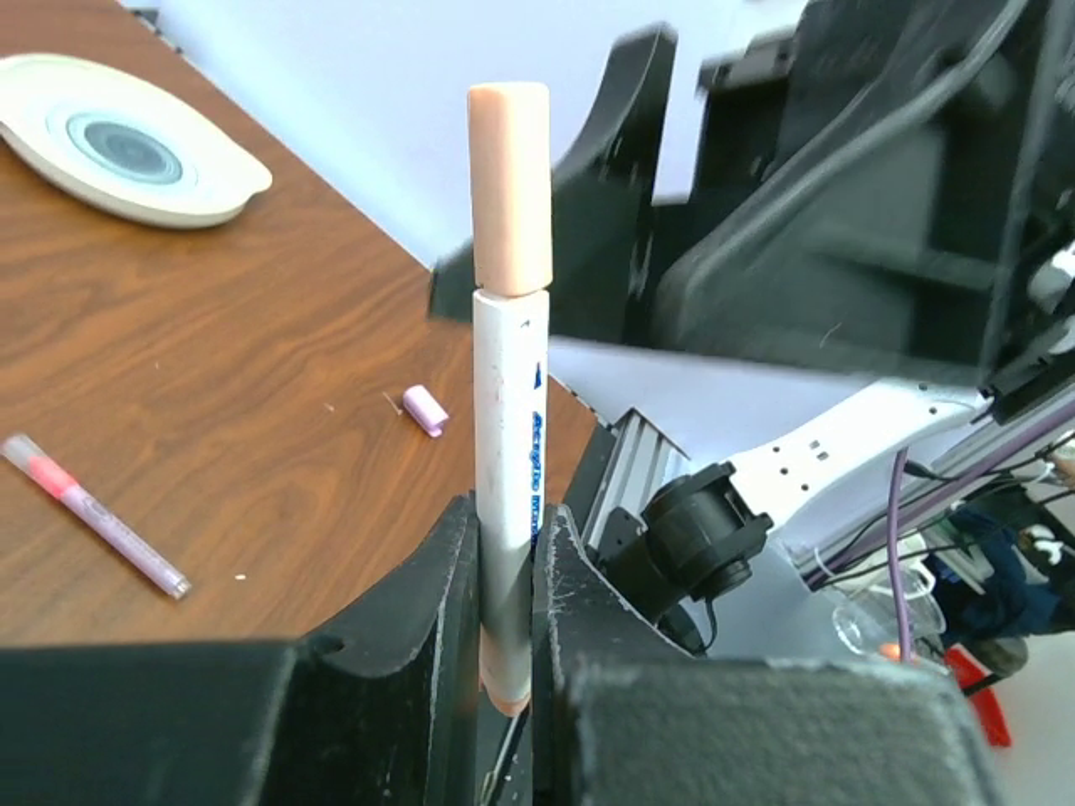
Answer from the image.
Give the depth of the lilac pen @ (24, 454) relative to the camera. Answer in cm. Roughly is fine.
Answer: Somewhere near 34 centimeters.
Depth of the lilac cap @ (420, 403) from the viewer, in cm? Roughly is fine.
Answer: About 55 centimeters.
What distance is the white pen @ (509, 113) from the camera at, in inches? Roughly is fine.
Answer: 4 inches from the camera.
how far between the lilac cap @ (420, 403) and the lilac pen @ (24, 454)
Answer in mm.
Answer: About 273 millimeters apart.
